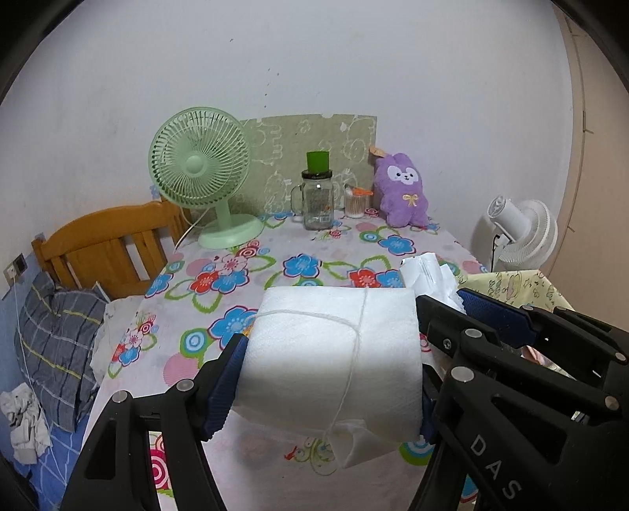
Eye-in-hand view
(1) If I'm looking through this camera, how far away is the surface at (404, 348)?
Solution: 8.6 centimeters
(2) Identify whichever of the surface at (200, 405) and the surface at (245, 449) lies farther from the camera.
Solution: The surface at (245, 449)
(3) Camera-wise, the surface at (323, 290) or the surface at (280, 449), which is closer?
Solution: The surface at (323, 290)
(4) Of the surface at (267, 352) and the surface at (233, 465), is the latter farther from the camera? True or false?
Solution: True
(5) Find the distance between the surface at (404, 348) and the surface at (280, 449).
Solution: 19.5 centimeters
